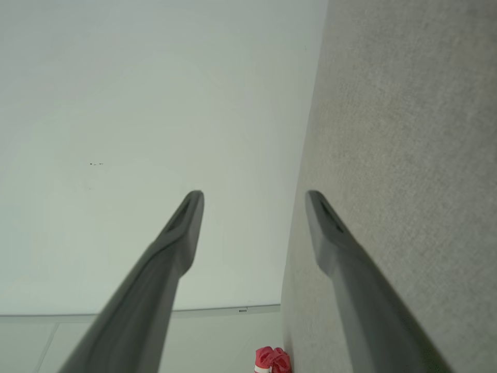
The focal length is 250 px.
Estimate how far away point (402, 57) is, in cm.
17.3
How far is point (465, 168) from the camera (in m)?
0.130
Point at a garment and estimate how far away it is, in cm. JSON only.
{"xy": [273, 360], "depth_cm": 49.5}
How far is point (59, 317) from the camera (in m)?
1.072
